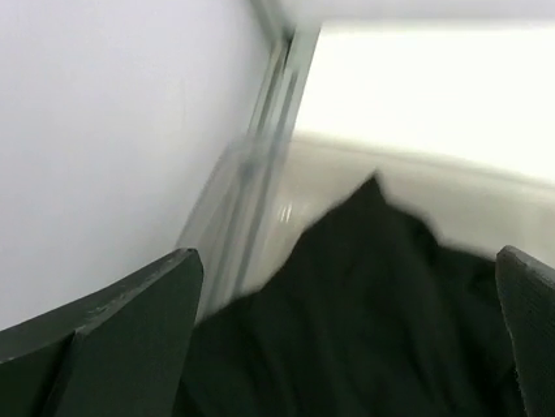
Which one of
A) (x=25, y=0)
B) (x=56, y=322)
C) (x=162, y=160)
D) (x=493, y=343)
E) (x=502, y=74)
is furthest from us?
(x=502, y=74)

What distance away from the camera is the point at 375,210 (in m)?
0.397

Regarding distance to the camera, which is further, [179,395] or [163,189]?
[163,189]

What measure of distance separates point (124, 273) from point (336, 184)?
0.629 ft

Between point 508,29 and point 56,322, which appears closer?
point 56,322

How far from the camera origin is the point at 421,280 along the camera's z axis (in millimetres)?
349

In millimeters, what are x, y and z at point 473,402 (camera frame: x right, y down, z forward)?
(128, 127, 322)

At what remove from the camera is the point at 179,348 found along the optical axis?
0.137 m

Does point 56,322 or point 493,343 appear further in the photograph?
point 493,343

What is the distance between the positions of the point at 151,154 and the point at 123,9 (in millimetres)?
119

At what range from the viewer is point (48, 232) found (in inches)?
14.12

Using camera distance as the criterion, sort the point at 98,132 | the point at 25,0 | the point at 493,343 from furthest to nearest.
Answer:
the point at 98,132 → the point at 493,343 → the point at 25,0

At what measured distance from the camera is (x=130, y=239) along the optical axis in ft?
1.438

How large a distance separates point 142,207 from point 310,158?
0.149 meters

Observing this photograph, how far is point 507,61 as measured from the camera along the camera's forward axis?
516 millimetres

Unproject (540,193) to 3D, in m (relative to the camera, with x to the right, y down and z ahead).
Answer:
(0.191, -0.011, 0.351)

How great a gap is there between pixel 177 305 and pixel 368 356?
0.789ft

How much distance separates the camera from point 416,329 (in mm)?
338

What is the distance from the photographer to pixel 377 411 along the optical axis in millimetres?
326

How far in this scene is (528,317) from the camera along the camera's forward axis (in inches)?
4.56

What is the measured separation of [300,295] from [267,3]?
37.4 centimetres

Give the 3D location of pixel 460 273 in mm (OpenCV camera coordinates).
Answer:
(146, 52, 394)

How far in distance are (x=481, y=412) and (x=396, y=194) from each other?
180 mm
